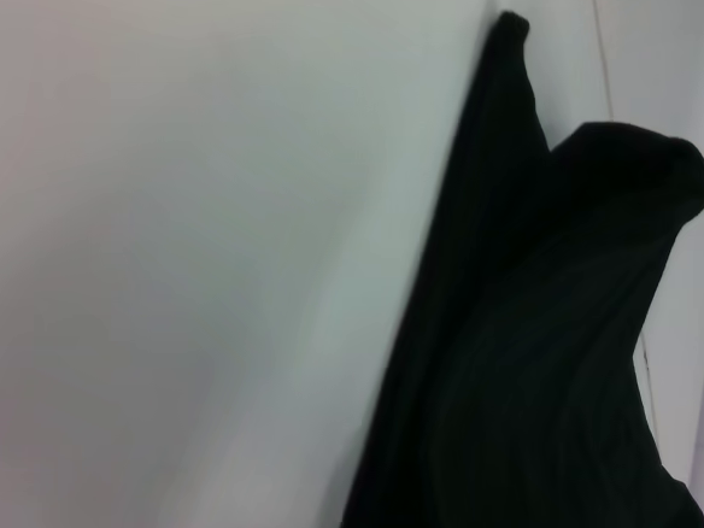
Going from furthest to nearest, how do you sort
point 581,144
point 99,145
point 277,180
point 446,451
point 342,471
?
point 581,144 → point 446,451 → point 342,471 → point 277,180 → point 99,145

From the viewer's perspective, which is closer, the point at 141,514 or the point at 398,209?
the point at 141,514

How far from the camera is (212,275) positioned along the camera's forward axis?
0.140 m

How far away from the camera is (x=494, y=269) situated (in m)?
0.260

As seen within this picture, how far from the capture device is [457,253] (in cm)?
24.3

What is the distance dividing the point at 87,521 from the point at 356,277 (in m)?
0.093

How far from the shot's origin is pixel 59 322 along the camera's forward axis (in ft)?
0.362

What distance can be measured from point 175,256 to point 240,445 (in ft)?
0.145

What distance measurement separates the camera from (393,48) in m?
0.201

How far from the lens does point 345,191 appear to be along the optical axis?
18.3 centimetres

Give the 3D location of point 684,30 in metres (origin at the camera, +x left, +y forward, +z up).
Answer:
(-0.289, 0.657, 0.203)

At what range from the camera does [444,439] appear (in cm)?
22.8

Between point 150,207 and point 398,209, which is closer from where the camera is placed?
point 150,207

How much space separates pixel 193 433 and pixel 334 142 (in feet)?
0.253

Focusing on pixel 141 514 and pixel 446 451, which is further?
pixel 446 451

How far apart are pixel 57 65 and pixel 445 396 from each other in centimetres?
15.6

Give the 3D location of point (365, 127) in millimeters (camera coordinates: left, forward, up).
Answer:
(-4, 190, 35)

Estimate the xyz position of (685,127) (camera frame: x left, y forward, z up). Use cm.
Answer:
(-31.0, 70.1, 12.7)

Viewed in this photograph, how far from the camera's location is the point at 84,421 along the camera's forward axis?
0.378 ft

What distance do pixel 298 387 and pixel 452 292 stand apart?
0.284ft

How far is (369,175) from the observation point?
0.633 feet

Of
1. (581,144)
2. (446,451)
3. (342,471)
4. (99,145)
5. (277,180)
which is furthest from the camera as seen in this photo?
(581,144)

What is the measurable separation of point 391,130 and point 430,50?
1.40 inches
